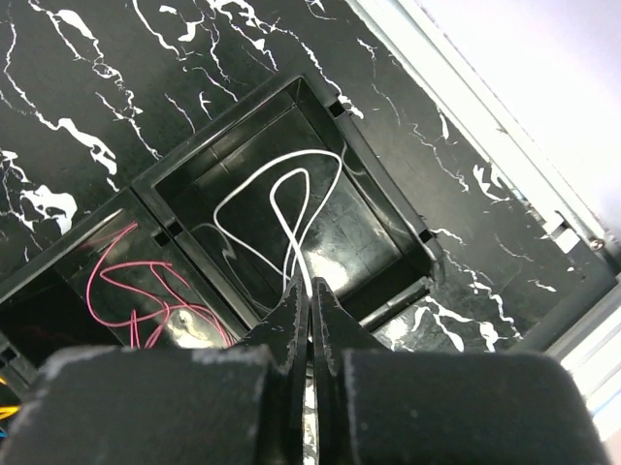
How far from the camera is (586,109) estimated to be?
0.294 m

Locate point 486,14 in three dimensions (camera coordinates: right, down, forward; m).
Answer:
(0.127, -0.165, 0.278)

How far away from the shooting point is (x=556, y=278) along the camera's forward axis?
0.320 metres

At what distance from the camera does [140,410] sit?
0.102 ft

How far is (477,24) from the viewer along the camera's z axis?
0.281 meters

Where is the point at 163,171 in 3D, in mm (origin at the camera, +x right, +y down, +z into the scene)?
(-82, -35, 206)

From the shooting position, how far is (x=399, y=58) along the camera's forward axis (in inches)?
11.16

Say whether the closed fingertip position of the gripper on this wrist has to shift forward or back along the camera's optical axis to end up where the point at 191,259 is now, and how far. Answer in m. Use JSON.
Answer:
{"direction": "forward", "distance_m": 0.065}

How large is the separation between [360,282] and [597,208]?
0.226m

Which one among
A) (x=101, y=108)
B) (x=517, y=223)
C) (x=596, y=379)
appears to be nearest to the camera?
(x=101, y=108)

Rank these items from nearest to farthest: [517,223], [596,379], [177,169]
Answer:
[177,169]
[517,223]
[596,379]

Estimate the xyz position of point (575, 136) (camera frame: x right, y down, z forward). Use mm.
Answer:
(212, -82, 305)

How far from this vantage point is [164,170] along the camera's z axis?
206 millimetres

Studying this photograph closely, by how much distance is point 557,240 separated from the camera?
32.9 centimetres

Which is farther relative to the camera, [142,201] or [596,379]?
[596,379]

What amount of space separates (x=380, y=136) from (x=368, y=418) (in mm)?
279

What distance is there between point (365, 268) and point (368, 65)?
155mm

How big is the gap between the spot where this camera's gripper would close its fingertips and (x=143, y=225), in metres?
0.114

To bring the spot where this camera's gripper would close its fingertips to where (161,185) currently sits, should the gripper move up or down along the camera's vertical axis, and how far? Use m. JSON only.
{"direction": "up", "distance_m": 0.048}

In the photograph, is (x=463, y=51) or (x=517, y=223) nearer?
(x=463, y=51)

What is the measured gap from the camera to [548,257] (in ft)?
1.038

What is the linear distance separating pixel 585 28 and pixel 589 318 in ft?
0.790

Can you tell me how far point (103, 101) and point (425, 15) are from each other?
24.5cm

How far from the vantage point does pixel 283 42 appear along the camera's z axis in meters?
0.275

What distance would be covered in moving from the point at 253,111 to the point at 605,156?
0.292 meters

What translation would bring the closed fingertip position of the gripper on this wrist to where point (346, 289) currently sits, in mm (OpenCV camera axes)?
(28, 23, 156)
